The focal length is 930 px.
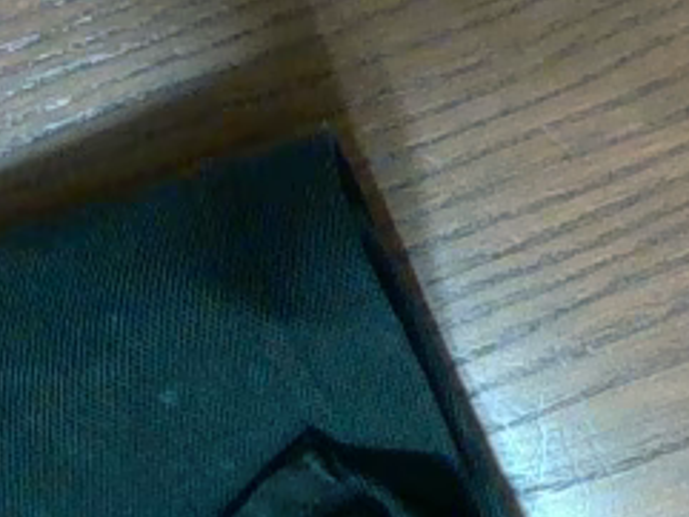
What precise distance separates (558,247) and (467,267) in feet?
0.053

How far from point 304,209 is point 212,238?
0.015 meters

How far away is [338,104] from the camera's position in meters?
0.149

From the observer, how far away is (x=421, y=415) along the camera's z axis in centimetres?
16.2

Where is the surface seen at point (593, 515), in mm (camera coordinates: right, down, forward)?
(48, 50, 174)

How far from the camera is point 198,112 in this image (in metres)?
0.149

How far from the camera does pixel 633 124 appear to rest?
0.151 meters

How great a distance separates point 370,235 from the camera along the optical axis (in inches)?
6.06

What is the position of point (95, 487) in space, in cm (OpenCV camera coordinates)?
(-4.3, 4.0, 16.7)

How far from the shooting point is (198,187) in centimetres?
15.0

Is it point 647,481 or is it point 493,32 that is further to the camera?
point 647,481

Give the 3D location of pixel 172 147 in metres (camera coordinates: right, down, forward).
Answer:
(-0.026, -0.017, 0.150)

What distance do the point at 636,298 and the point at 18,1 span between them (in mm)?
110

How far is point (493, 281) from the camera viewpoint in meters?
0.158

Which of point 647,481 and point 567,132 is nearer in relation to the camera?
point 567,132

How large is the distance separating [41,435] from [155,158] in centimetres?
5.2

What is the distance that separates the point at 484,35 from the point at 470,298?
0.144 ft

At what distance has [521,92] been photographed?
5.86 inches

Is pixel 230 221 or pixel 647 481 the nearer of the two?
pixel 230 221

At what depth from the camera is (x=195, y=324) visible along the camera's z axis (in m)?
0.156

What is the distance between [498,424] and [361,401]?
26 millimetres
